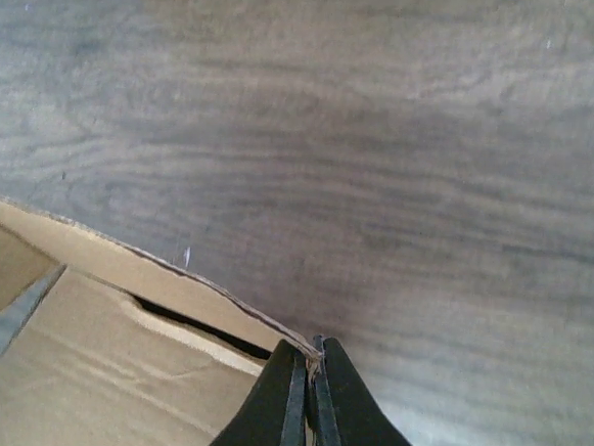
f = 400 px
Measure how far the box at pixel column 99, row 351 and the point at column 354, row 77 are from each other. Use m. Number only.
0.208
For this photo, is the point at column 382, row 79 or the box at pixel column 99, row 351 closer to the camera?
box at pixel column 99, row 351
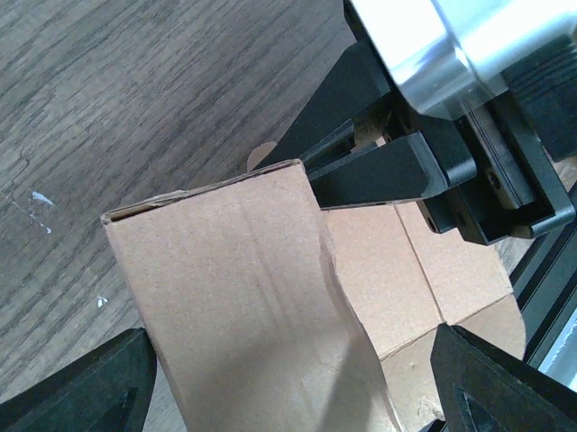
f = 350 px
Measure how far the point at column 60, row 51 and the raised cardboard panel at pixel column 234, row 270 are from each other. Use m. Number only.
0.181
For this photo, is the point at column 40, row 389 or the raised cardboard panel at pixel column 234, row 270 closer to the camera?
point at column 40, row 389
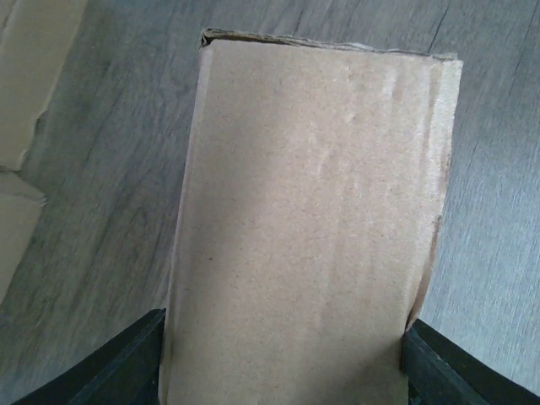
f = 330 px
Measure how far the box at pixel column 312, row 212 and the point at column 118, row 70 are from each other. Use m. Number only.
0.287
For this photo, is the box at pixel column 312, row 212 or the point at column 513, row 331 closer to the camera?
box at pixel column 312, row 212
